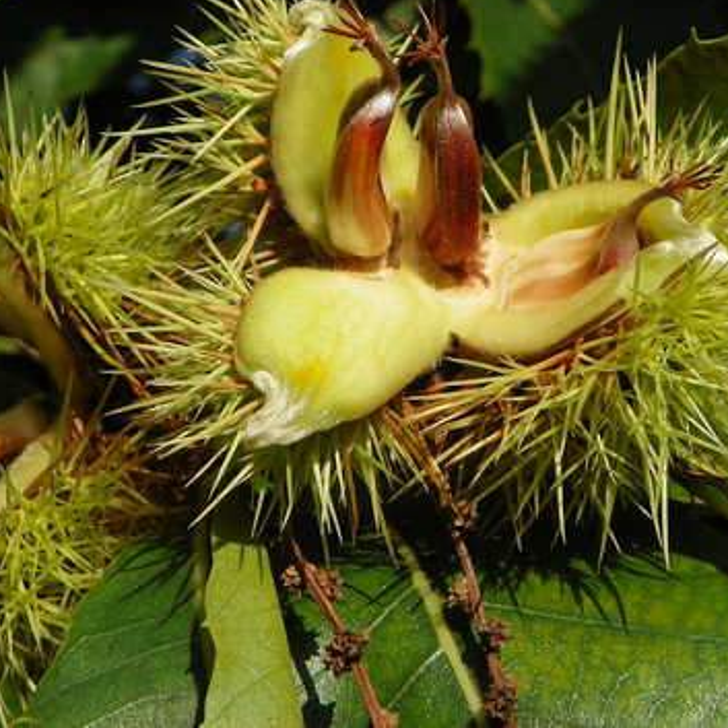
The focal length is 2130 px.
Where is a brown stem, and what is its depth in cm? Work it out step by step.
Pixel: (477, 601)
Endpoints: (427, 452), (512, 726)
Apparent size = √((512 − 427)² + (726 − 452)²) = 287 px
Actual size ≈ 3.1 cm
Distance = focal length × actual size ÷ apparent size = 2130 × 3.1 ÷ 287 = 23.0 cm
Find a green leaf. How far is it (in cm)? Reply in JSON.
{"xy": [625, 644], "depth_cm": 23.0}
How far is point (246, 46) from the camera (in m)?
0.235
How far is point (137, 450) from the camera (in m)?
0.244
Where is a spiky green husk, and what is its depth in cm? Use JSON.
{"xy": [640, 347], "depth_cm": 21.5}
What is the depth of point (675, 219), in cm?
22.1
